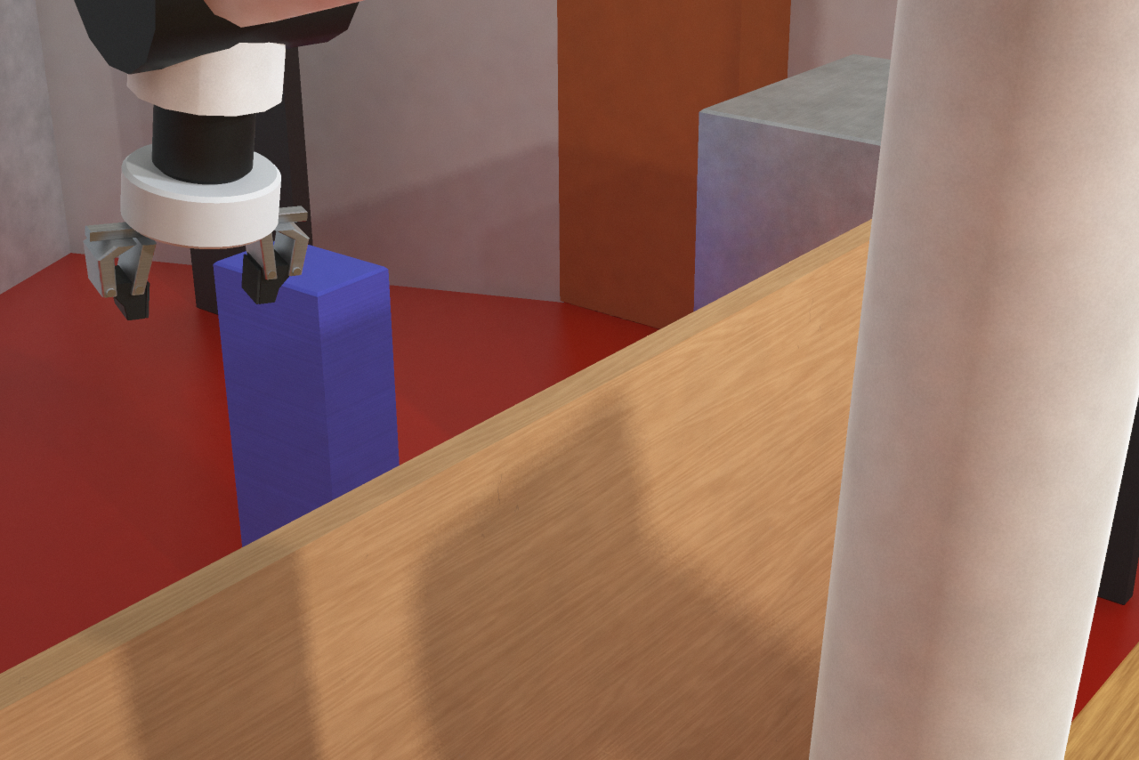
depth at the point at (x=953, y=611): 450 mm
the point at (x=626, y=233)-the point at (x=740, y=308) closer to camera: the point at (x=740, y=308)
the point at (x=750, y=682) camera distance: 1065 mm
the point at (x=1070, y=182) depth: 391 mm
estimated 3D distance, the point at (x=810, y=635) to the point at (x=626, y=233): 2390 mm
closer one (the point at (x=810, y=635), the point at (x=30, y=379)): the point at (x=810, y=635)
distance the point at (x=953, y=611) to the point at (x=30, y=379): 3068 mm
